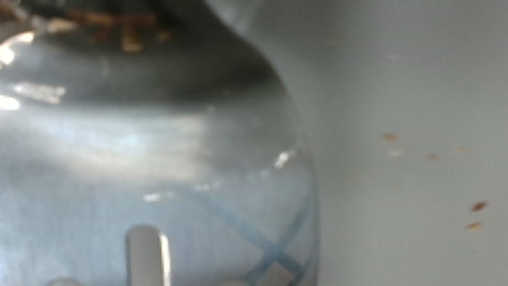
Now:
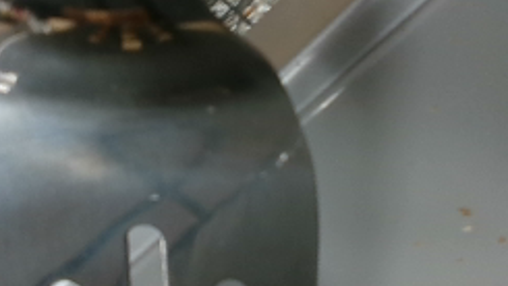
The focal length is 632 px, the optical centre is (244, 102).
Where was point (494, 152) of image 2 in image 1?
[409, 72]
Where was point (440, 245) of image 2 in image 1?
[374, 174]
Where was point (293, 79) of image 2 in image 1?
hidden
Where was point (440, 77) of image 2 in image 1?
[339, 6]
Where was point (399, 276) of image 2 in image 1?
[340, 211]
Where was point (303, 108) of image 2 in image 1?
hidden
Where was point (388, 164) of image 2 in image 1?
[305, 105]
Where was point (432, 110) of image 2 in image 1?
[338, 42]
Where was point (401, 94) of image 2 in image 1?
[302, 31]
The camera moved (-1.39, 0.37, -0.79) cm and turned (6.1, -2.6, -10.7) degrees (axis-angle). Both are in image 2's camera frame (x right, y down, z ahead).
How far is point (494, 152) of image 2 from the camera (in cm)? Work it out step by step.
Same point in image 1: (409, 72)
Lens distortion: small
Corrected for the turn = (409, 72) rotated by (-6.1, 2.6, 10.7) degrees = (437, 173)
Disparity in x = 437 - 494 = -57 px
Pixels from centre = 437 - 244 = 193 px
Depth = (focal length * move right - pixels from centre * move ahead) / disparity = (632 * (-1.39) - 193 * (-0.79)) / (-57) = (-878.48 - (-152.47)) / (-57) = -726.01 / (-57) = 12.7 cm
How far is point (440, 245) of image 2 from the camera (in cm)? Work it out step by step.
Same point in image 1: (374, 174)
Lens distortion: small
Corrected for the turn = (374, 174) rotated by (-6.1, 2.6, 10.7) degrees = (384, 270)
Disparity in x = 384 - 440 = -56 px
Pixels from centre = 384 - 244 = 140 px
Depth = (focal length * move right - pixels from centre * move ahead) / disparity = (632 * (-1.39) - 140 * (-0.79)) / (-56) = (-878.48 - (-110.6)) / (-56) = -767.88 / (-56) = 13.7 cm
